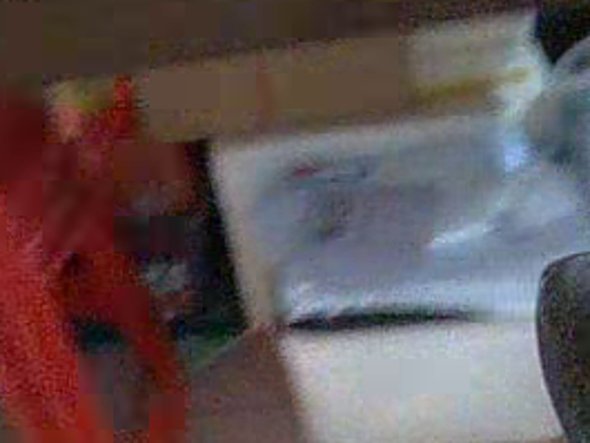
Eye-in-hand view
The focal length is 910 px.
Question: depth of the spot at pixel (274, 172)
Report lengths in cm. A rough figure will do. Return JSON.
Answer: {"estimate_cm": 104}

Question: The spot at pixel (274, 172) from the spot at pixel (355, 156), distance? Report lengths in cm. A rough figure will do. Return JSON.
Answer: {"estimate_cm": 9}

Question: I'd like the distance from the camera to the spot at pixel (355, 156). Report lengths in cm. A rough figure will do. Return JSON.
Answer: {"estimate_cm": 103}

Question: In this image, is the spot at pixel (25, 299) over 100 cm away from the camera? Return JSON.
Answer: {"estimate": false}

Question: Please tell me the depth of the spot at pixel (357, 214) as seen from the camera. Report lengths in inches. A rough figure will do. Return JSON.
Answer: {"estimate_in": 38}

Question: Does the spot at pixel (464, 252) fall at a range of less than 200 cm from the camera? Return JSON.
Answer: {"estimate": true}

